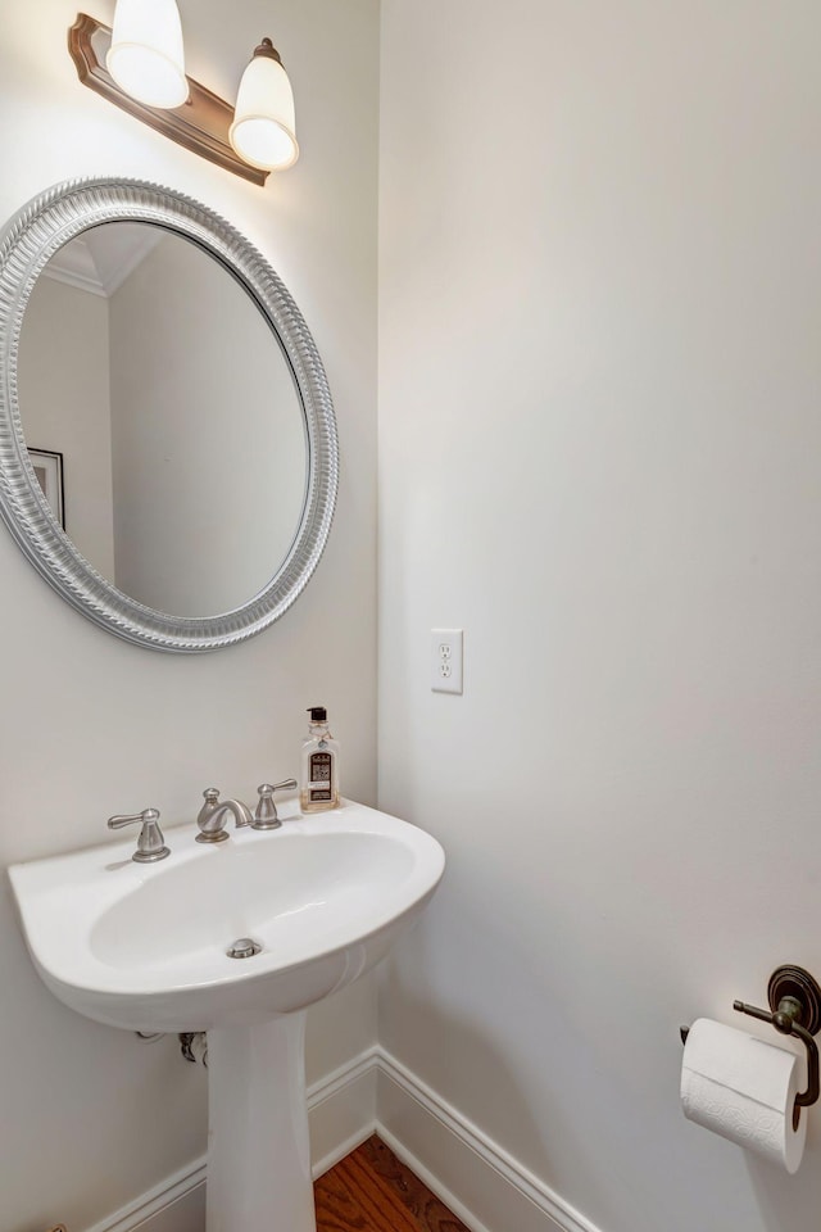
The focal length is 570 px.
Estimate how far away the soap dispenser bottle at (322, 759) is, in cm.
106.0
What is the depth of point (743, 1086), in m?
0.658
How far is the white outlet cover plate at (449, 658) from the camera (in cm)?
111.3
